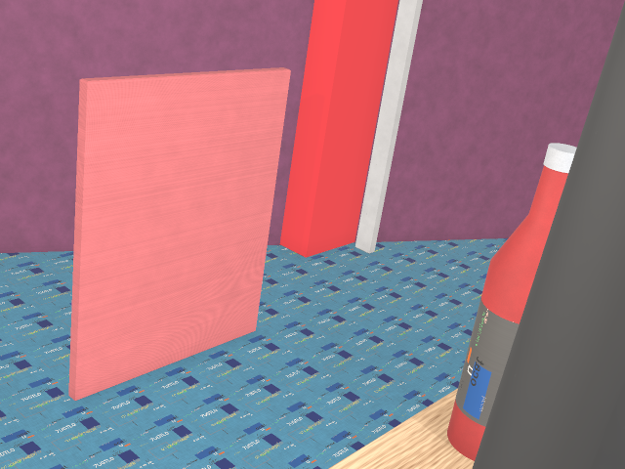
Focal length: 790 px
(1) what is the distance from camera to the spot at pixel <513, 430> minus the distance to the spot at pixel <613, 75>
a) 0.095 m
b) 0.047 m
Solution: b
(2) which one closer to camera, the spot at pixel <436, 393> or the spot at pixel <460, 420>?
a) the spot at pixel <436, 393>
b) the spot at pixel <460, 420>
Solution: b
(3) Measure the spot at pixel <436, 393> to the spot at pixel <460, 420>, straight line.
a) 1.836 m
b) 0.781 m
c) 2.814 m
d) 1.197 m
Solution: a
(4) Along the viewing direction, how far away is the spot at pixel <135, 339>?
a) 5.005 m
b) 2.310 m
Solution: b
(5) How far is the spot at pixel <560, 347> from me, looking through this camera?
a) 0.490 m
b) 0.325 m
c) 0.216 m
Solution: b
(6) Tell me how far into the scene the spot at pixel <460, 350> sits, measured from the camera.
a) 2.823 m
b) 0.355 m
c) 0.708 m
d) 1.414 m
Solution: a
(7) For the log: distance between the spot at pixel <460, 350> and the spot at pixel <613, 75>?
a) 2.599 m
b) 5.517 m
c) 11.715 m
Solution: a
